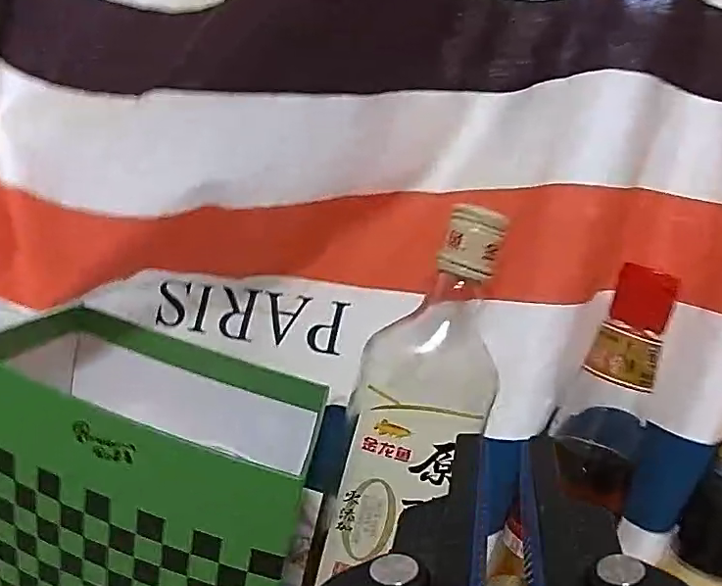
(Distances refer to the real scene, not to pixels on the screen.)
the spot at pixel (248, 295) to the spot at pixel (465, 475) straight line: 29 centimetres.
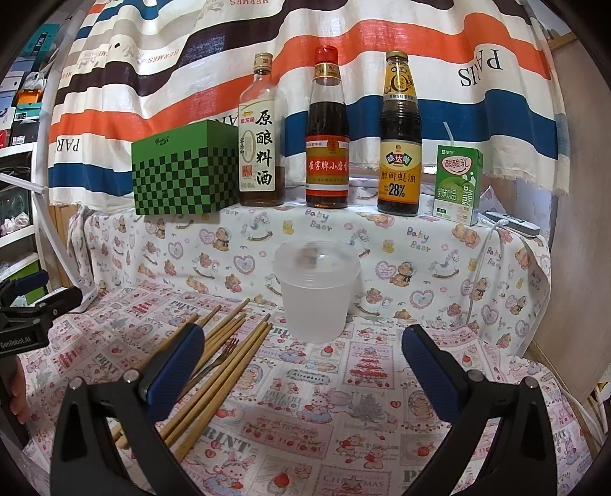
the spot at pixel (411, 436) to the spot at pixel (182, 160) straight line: 41 centimetres.
